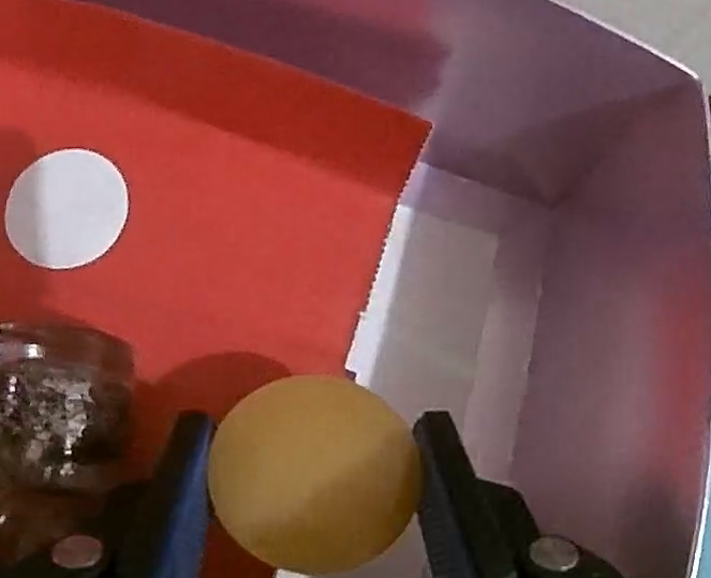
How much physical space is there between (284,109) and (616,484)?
0.356 feet

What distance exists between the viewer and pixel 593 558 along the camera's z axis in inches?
3.08

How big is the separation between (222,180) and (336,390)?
6.4 centimetres

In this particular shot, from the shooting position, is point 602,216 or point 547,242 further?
point 547,242

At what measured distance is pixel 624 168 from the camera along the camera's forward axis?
14.3 centimetres

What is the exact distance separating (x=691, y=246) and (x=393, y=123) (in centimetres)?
7.1

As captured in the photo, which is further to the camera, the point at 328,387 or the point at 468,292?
the point at 468,292

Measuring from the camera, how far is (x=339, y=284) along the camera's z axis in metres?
0.15

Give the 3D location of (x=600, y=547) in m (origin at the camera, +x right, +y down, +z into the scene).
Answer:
(0.045, 0.047, 0.107)

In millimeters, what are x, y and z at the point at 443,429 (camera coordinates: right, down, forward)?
(15, 24, 112)

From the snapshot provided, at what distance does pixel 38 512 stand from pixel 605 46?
145mm

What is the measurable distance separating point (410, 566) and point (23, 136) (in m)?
0.14

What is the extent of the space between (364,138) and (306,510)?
85 mm

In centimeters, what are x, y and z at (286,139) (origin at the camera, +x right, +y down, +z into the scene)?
(-1.7, -3.6, 15.7)

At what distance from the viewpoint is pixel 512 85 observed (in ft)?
0.47

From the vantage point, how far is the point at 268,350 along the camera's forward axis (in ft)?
0.48

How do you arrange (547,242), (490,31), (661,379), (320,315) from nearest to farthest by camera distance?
(661,379)
(490,31)
(320,315)
(547,242)

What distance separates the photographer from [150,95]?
0.15 metres

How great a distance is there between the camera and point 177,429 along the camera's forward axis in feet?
0.36

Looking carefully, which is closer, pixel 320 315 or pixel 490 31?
pixel 490 31

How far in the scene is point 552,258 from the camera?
0.17 meters

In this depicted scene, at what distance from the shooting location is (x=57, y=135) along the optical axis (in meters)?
0.15

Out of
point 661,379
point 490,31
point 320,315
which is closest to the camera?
point 661,379
